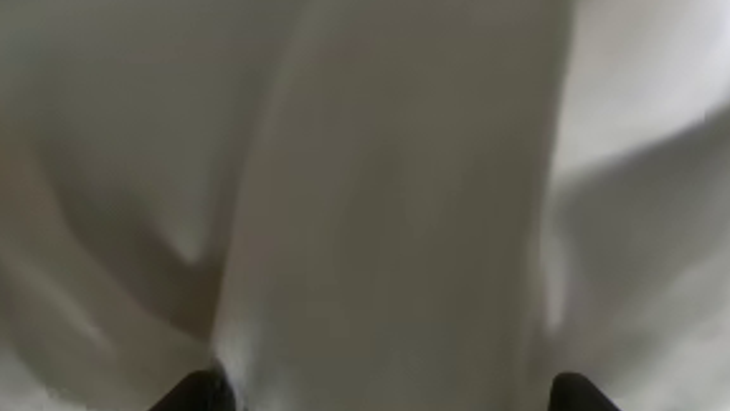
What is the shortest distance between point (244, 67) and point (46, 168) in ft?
0.09

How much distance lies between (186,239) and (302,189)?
1.7cm

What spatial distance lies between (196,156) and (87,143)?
0.046 feet

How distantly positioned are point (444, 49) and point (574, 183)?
0.076 feet

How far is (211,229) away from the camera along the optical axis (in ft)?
0.35

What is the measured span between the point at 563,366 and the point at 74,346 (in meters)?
0.06

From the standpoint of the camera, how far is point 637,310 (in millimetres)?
105

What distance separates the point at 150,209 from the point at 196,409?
1.23 inches

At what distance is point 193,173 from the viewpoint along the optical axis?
10.5 centimetres

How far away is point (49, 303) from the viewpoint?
0.11 metres

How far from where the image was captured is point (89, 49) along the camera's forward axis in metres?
0.10

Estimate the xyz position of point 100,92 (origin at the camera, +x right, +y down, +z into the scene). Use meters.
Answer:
(-0.033, -0.014, 0.103)

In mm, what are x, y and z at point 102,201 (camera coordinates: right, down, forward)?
(-33, -1, 106)

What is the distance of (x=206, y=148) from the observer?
104 mm

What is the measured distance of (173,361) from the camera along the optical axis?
0.11m

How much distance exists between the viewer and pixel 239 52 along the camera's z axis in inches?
4.04

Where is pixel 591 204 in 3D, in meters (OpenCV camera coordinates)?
(0.028, 0.000, 0.103)

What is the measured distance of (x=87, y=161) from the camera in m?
0.10
